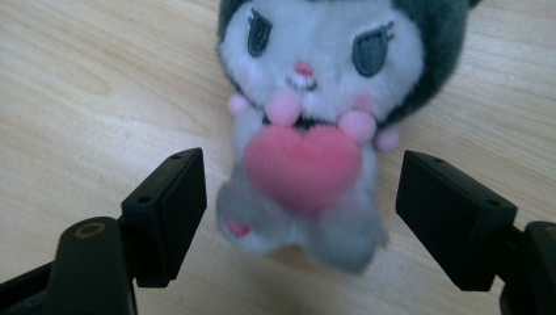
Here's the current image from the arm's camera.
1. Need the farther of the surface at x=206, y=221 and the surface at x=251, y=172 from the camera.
the surface at x=206, y=221
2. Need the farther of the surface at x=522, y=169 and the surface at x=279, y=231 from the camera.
the surface at x=522, y=169
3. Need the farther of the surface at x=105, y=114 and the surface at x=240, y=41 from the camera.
the surface at x=105, y=114
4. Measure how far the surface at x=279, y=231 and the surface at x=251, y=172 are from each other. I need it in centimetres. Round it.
2 cm
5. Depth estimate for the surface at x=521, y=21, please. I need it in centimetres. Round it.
11 cm
